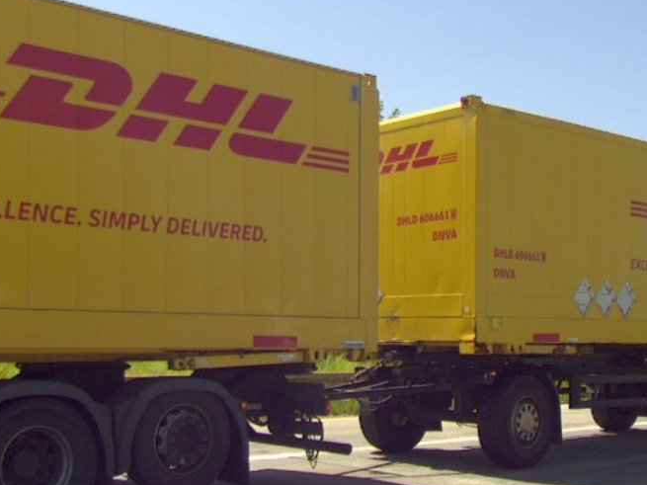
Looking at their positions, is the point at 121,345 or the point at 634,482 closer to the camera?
the point at 121,345

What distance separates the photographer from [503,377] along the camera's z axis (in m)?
11.3

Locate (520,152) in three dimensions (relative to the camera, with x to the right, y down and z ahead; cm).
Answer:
(222, -97, 1124)

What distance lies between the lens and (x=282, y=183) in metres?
8.97

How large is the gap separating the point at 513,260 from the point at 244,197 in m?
3.74

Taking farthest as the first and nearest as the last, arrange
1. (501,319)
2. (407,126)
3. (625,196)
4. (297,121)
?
(625,196) > (407,126) > (501,319) > (297,121)

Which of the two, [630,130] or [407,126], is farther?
[630,130]

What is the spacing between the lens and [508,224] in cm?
1104

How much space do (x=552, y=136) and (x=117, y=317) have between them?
6.05 m

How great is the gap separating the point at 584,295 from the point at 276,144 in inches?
191

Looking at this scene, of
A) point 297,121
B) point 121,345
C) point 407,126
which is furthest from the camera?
point 407,126

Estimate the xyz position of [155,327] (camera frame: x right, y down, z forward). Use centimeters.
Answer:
(-138, 68, 803)

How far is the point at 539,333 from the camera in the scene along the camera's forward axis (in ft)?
37.1

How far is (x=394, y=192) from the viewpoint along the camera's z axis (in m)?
11.8

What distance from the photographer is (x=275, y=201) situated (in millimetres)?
8929

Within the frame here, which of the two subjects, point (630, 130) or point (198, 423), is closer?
point (198, 423)

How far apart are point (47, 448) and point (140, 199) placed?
206cm

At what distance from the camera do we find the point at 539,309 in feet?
37.1

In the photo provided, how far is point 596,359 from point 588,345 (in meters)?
1.11

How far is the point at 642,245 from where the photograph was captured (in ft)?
41.8

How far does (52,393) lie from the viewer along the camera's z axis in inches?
294

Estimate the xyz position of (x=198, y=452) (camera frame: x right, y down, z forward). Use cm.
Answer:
(-108, 173, 827)

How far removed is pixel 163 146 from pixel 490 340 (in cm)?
445
